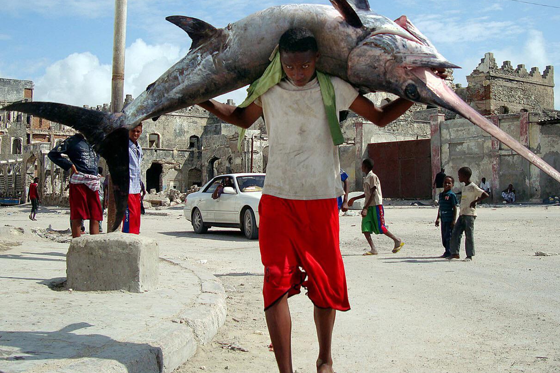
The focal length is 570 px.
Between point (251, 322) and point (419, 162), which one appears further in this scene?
point (419, 162)

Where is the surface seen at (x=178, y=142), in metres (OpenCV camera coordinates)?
(-10.46, -4.51, 58.65)

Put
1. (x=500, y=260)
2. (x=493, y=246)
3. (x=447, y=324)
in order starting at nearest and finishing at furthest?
(x=447, y=324)
(x=500, y=260)
(x=493, y=246)

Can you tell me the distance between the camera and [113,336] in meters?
3.43

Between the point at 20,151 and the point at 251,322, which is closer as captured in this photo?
the point at 251,322

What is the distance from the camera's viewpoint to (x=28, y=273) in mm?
6091

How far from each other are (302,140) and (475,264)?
5.92 m

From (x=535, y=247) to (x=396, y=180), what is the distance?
1963 centimetres

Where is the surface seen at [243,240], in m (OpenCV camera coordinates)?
(-0.81, 1.22, 12.88)

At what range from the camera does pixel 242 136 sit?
3.49m

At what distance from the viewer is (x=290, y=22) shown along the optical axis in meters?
2.92

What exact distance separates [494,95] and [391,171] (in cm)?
2416

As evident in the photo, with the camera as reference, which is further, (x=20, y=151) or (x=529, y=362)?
(x=20, y=151)

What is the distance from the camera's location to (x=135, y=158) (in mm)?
6753

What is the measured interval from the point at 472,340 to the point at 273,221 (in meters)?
1.99

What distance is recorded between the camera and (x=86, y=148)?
731 centimetres

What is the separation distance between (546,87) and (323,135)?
59.4 m

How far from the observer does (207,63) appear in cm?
304

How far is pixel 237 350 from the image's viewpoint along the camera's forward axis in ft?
13.0

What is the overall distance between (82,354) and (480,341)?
8.72 feet

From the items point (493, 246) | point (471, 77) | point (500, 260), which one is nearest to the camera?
point (500, 260)

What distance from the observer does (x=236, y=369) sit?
11.6 feet

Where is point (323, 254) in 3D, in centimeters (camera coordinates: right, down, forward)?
(23, 36, 300)
